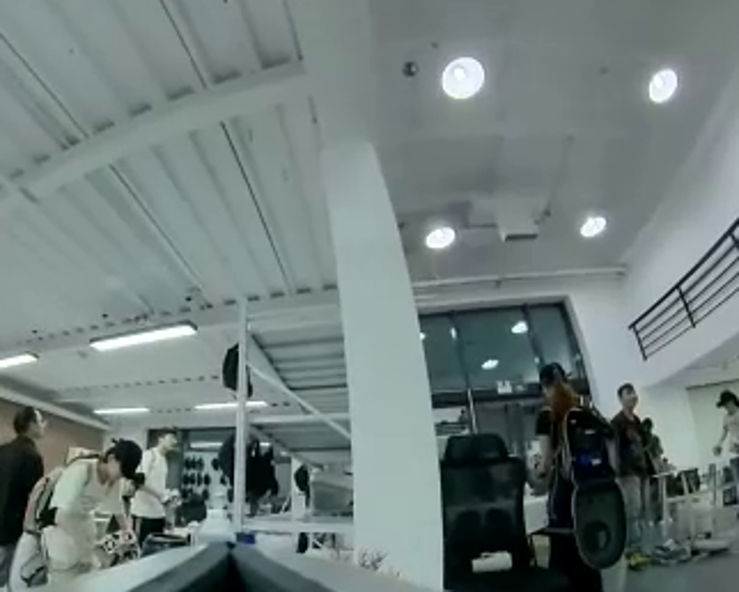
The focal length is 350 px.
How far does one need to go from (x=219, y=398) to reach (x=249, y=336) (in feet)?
13.667

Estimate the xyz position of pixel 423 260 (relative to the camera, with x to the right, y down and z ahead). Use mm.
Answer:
(1046, -690, 7208)

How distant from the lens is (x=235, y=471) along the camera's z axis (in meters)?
1.133

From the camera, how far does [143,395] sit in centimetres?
450.0

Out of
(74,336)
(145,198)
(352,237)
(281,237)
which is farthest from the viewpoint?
(74,336)

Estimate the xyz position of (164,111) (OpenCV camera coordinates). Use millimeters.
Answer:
(-925, -983, 1483)

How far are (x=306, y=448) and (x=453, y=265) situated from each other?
5852 mm

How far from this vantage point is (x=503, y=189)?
259.58 inches

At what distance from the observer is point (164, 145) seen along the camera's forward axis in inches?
67.80

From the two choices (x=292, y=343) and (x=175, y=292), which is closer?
(x=292, y=343)

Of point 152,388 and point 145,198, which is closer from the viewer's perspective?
point 145,198

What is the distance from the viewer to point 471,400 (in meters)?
6.707

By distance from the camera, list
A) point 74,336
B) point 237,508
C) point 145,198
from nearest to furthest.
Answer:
point 237,508 < point 145,198 < point 74,336

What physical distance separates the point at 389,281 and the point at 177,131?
4.082 feet

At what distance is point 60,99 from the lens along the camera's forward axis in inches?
49.77

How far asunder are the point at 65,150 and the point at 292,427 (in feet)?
6.702

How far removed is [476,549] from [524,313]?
670.0 centimetres

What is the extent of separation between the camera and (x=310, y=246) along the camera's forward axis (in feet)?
9.009

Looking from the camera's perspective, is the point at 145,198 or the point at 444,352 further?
the point at 444,352

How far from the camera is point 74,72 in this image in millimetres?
1197

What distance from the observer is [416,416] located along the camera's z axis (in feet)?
3.491

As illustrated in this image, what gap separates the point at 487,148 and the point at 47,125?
19.265 ft

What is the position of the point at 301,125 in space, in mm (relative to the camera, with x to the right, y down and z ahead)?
(-315, -943, 1873)
